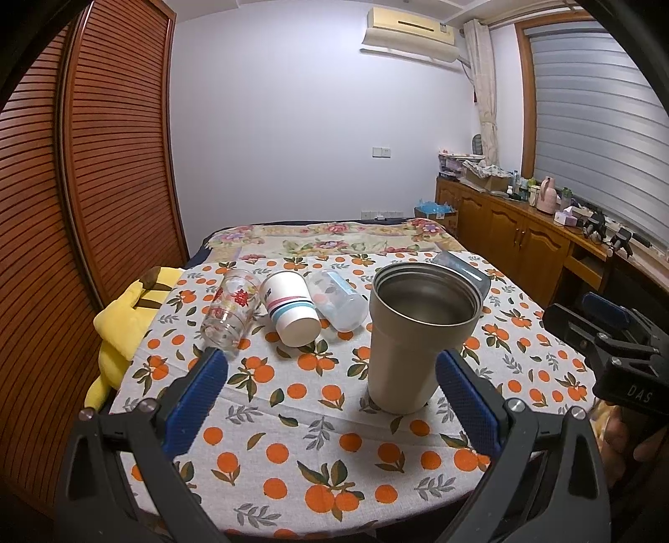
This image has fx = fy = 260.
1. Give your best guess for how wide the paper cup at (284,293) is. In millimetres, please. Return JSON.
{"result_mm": 55}
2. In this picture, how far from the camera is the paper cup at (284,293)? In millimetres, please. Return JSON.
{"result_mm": 314}
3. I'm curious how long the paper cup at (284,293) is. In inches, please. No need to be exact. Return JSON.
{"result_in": 4}
